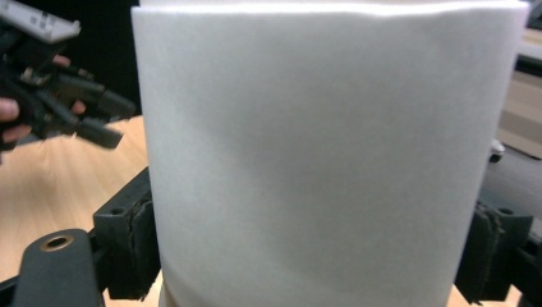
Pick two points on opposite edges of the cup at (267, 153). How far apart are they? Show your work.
Physical size ≈ 7.0 cm
Endpoints: (148, 153), (487, 153)
Size in the image = 487 - 148 = 339 px
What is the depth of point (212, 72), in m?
0.05
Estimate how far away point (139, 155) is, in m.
0.46
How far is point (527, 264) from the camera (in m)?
0.06
